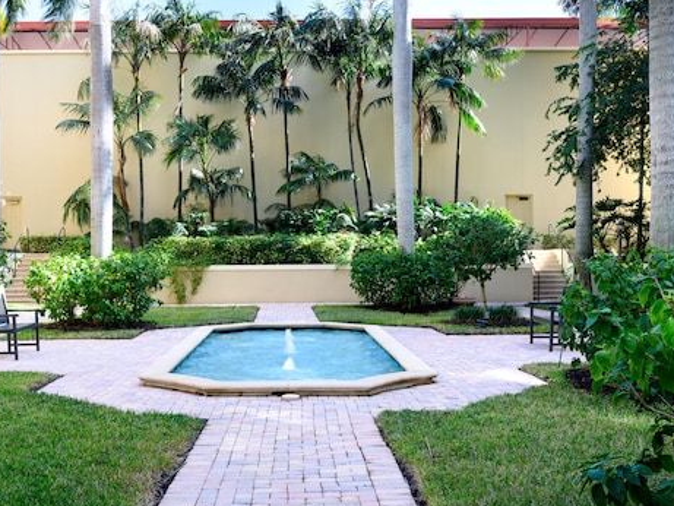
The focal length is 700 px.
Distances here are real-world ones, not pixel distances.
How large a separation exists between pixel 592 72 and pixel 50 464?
1405cm

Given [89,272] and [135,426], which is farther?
[89,272]

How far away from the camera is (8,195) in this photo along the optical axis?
85.8 ft

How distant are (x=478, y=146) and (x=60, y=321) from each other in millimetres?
18862

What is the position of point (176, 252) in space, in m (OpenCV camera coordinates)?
(-4.93, -0.02, 21.15)

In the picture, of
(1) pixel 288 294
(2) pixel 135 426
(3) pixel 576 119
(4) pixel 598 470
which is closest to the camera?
(4) pixel 598 470

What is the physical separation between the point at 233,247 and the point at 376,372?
12333 mm

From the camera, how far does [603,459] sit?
11.0 feet

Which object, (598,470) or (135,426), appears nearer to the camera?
(598,470)

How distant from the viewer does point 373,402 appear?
715cm

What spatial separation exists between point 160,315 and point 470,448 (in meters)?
12.0

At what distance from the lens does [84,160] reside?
26.5 metres

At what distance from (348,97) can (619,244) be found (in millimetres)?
10360

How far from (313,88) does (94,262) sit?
53.1 feet

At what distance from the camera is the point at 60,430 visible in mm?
5555

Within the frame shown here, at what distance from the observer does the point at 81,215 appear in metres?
24.8

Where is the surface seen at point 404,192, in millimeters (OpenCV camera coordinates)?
(1635, -1485, 17315)

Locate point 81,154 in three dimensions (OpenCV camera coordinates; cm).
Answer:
(-990, -382, 2652)

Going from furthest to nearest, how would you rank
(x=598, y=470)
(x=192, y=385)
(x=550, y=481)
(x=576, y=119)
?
(x=576, y=119)
(x=192, y=385)
(x=550, y=481)
(x=598, y=470)

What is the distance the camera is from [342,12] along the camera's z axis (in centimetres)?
2422

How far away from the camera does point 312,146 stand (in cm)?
2732

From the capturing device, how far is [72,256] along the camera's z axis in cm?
1299

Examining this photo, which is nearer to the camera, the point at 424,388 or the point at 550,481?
the point at 550,481
